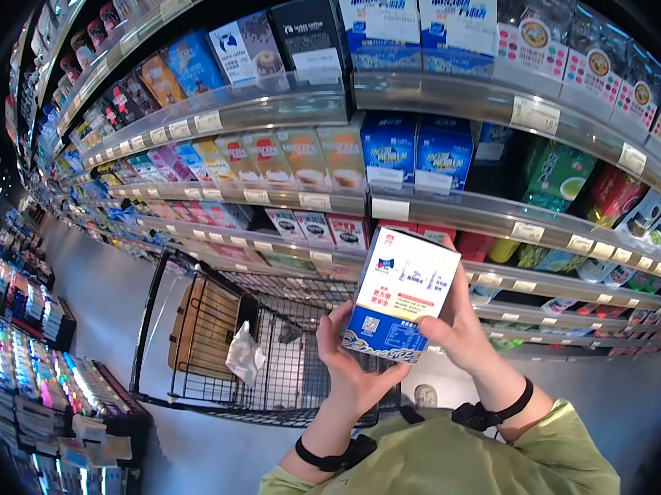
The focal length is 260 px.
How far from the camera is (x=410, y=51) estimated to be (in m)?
0.208

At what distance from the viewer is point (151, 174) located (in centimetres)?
63.1

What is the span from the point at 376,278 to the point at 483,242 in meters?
0.365

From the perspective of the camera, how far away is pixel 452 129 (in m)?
0.312

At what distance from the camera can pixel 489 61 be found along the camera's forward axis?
0.178m

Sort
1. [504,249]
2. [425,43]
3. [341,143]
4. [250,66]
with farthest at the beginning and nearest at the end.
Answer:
[504,249], [341,143], [250,66], [425,43]

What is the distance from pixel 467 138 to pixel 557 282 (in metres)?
0.554

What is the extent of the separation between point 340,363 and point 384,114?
34.8cm

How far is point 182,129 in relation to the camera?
1.305 feet

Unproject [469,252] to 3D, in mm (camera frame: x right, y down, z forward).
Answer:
(325, 10, 534)

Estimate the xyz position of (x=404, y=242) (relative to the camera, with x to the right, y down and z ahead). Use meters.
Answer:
(0.065, -0.005, 0.217)

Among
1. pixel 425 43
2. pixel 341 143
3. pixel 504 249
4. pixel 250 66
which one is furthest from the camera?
pixel 504 249

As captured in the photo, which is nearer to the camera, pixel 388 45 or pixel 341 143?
pixel 388 45

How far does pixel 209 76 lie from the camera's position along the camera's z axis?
0.985 feet

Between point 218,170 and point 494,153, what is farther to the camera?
point 218,170

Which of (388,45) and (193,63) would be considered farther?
(193,63)

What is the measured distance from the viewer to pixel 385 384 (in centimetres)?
25.1

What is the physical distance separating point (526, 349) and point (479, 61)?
1.500 m

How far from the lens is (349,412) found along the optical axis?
0.823 feet

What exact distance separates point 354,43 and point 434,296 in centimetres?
28.6

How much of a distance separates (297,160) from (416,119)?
0.216 meters

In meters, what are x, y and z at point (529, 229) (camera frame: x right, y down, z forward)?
(0.356, -0.034, 0.354)

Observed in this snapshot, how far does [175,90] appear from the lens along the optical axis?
0.332 metres
